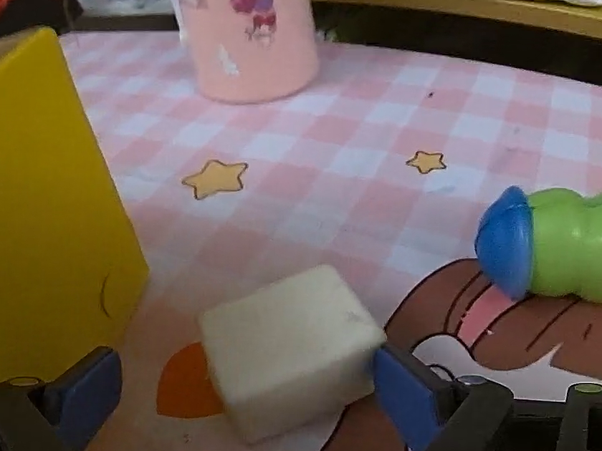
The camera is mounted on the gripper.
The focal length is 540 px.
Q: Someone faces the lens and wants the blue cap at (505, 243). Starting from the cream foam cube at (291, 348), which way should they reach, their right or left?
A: Left
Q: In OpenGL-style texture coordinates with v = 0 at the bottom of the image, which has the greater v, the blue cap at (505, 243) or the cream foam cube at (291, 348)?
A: The blue cap
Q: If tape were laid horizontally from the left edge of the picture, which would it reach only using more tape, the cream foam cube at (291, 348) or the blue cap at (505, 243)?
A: The blue cap
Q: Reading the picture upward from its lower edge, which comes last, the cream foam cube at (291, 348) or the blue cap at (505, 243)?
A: The blue cap
